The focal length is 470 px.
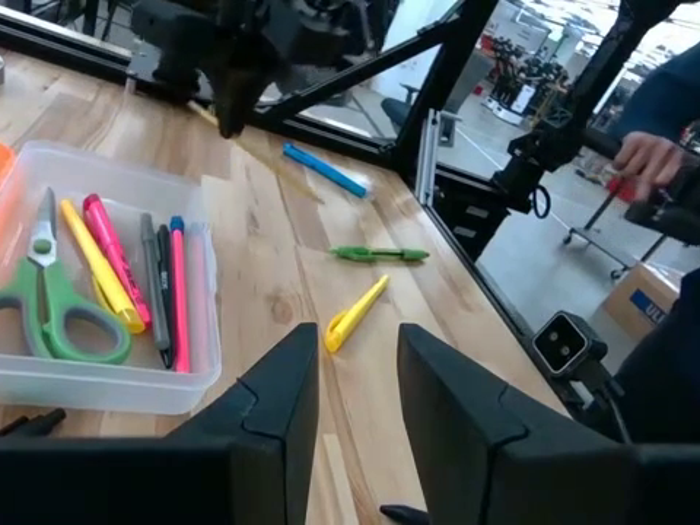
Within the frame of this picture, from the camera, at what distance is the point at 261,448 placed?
0.05m

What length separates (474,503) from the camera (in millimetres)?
67

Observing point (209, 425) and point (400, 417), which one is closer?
point (209, 425)

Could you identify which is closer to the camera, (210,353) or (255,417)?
(255,417)

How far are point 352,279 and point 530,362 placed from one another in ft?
0.61

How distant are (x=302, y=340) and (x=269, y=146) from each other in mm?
578

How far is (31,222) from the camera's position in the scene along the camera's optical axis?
31.1cm

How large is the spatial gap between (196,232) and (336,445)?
204 mm

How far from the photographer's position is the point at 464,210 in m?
0.85

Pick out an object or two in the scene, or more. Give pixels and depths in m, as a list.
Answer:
- yellow marker (102, 266): 0.294 m

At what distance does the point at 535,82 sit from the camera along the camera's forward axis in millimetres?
4418

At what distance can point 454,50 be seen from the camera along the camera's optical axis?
0.69 metres

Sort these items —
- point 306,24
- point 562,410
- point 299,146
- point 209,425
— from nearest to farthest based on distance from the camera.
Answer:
point 209,425 < point 306,24 < point 562,410 < point 299,146

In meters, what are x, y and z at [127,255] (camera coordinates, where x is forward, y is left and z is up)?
(0.331, 0.161, 0.005)

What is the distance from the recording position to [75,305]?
0.845ft

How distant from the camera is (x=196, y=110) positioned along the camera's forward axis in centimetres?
63.6

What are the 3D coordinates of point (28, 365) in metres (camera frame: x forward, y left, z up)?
(0.197, 0.142, -0.045)

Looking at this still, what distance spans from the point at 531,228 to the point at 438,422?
161.51 inches
